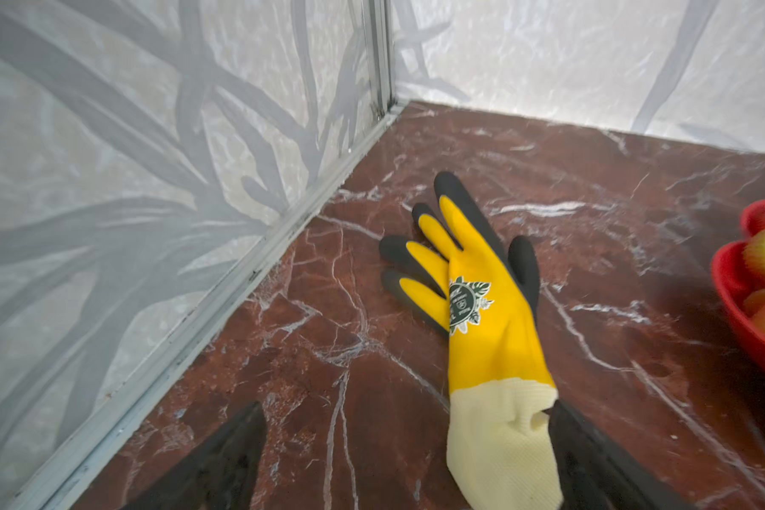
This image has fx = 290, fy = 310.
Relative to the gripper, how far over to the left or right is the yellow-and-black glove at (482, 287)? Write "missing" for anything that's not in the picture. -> right by 5.1 cm
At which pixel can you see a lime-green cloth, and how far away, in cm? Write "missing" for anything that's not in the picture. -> missing
